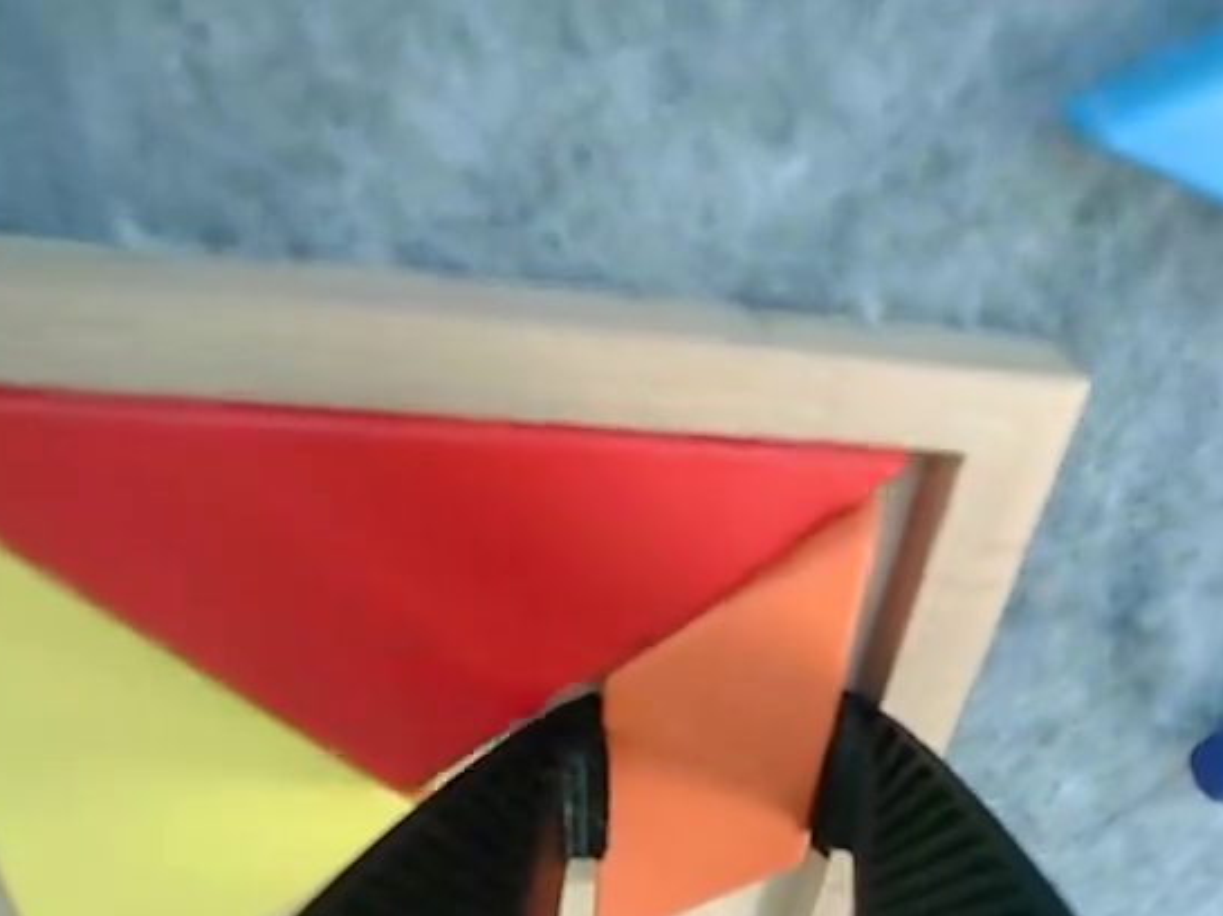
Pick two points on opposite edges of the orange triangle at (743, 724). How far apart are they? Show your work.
Real size ~ 2.6 cm
Edges: (604, 694), (828, 743)
Apparent size = sqrt((828 - 604)**2 + (743 - 694)**2) = 229 px
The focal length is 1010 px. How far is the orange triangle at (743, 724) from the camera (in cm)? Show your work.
Distance = focal length * real size / apparent size = 1010 * 2.6 / 229 = 11.5 cm
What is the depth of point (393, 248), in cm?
8.6
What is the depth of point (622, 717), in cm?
10.9
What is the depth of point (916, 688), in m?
0.114
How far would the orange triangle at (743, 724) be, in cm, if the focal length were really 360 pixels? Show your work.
Distance = focal length * real size / apparent size = 360 * 2.6 / 229 = 4.1 cm
